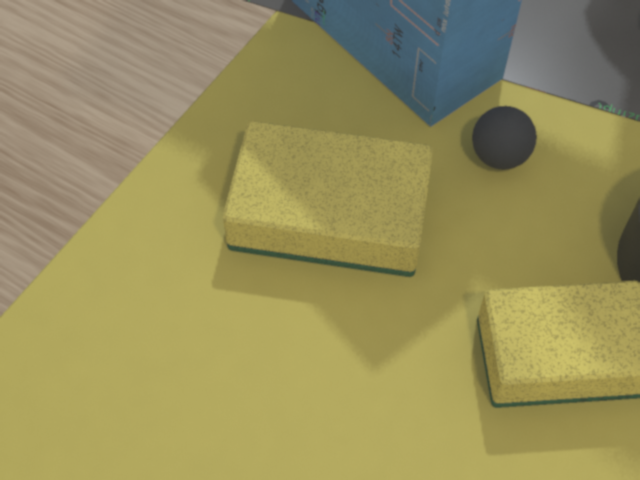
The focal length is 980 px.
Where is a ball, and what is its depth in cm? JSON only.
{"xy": [504, 137], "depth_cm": 59.0}
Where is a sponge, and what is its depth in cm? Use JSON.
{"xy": [561, 343], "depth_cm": 51.8}
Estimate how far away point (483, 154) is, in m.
0.601
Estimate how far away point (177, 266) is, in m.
0.583
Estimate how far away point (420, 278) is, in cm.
57.9
